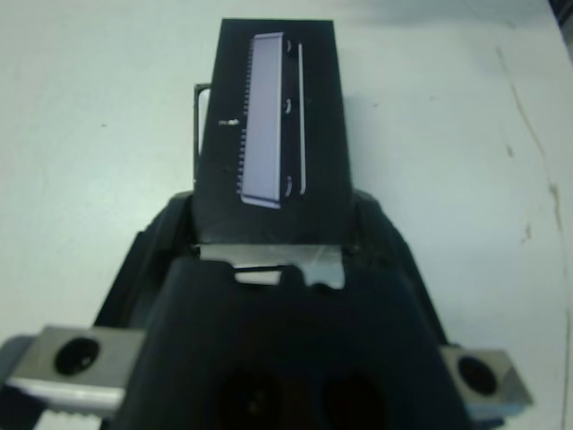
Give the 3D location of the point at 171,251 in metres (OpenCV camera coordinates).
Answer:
(-0.028, 0.010, 0.075)

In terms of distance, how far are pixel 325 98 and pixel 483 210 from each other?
12.0 cm

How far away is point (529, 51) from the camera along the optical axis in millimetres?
176

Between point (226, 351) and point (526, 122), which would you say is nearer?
point (226, 351)

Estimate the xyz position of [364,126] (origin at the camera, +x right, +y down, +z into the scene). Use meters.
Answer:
(0.059, -0.057, 0.167)

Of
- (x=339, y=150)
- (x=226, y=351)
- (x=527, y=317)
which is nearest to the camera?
(x=226, y=351)

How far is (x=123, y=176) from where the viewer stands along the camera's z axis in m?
0.16

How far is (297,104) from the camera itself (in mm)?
108

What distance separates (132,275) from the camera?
0.226ft

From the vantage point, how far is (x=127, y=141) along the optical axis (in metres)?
0.17

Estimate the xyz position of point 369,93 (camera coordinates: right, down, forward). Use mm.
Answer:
(64, -80, 172)

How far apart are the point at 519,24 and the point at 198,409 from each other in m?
0.29

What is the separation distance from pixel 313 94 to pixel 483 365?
0.335 ft

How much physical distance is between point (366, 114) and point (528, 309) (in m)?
0.14

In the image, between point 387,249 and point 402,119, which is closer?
point 387,249

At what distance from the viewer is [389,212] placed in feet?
0.51

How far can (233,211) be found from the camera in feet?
0.30

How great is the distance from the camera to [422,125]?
0.544 ft

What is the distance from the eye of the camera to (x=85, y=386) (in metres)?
0.04

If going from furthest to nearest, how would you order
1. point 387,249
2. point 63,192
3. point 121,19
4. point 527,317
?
point 121,19 → point 63,192 → point 527,317 → point 387,249

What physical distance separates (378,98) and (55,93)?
21.7 centimetres

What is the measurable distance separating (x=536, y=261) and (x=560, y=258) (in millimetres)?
15

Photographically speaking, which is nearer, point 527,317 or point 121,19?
point 527,317
